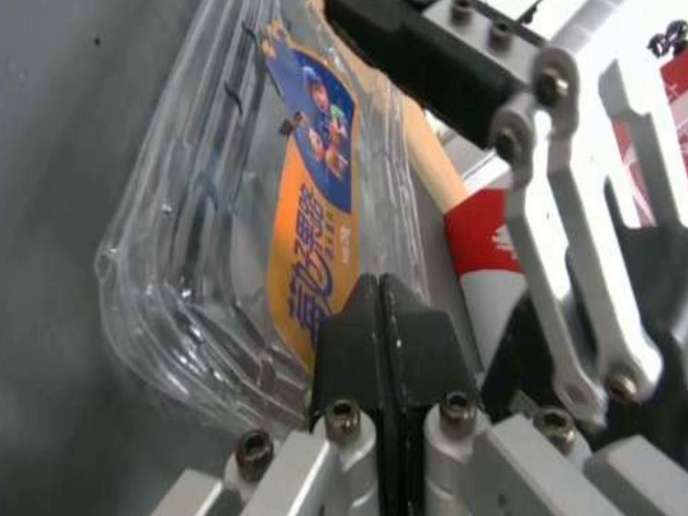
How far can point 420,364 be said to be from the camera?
106 mm

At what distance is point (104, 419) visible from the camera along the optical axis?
96mm

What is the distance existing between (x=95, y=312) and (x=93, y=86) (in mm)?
56

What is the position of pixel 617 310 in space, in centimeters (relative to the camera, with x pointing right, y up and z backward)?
(5.2, -0.8, -8.5)

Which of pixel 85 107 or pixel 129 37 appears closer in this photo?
pixel 85 107

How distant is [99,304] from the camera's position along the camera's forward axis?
10.8 centimetres

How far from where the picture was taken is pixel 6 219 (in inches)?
3.71

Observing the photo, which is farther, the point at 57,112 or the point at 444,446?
the point at 57,112

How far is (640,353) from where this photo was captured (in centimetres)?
8.4

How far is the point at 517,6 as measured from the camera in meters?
2.518

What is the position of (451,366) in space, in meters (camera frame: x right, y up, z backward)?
(0.025, -0.019, -0.106)

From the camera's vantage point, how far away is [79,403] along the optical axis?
0.093m

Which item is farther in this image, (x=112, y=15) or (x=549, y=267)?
(x=112, y=15)

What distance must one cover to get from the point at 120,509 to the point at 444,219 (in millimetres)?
440

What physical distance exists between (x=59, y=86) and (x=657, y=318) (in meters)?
0.147

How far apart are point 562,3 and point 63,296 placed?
302.1cm

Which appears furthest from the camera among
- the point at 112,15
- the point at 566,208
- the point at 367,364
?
the point at 112,15

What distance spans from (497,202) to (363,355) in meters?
0.380

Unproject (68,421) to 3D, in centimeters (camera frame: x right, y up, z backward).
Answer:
(-5.6, -2.5, -8.9)

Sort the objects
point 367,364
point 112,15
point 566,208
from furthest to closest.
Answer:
point 112,15
point 367,364
point 566,208

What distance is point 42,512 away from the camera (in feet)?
0.261

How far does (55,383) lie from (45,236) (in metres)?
0.027

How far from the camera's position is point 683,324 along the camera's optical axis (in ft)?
0.277
